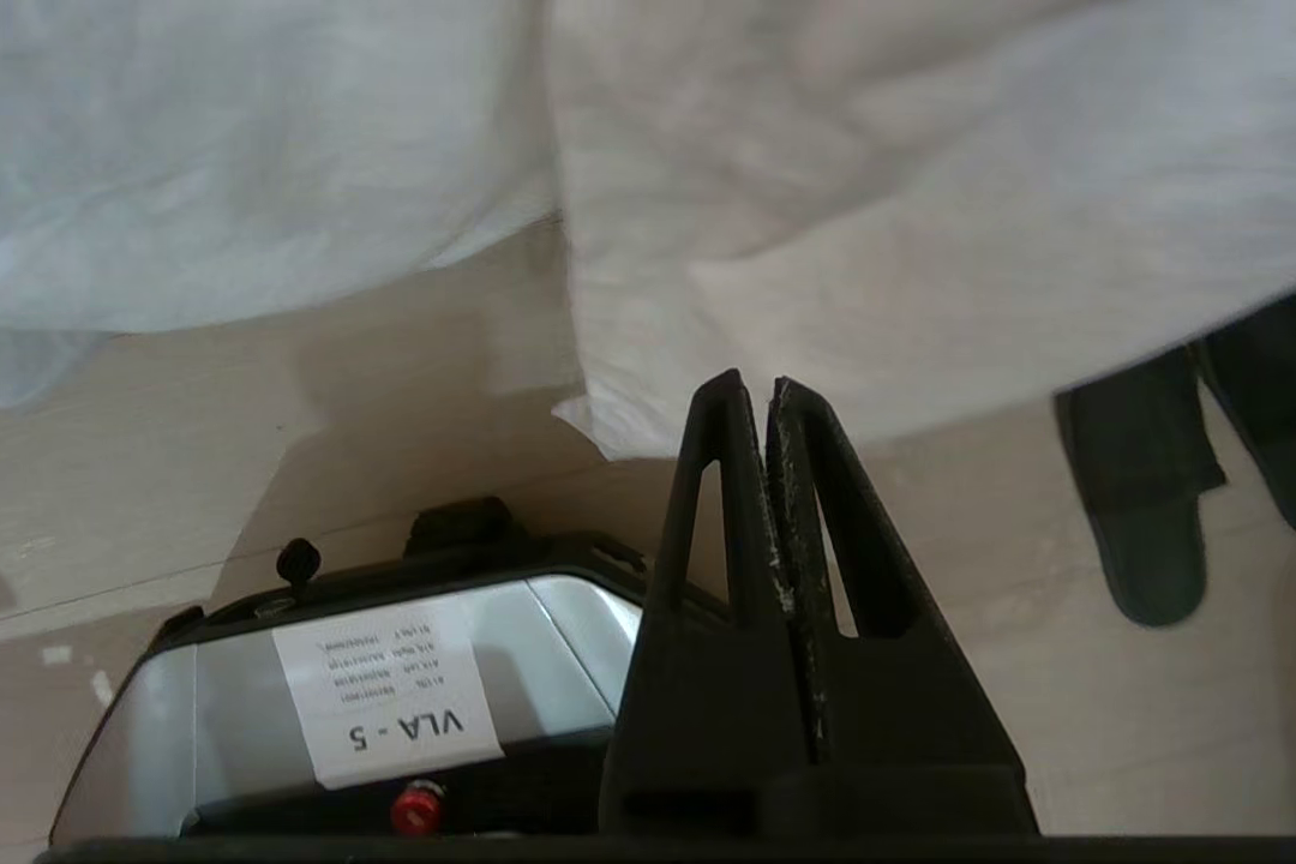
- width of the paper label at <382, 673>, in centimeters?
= 10.8
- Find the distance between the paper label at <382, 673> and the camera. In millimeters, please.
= 440
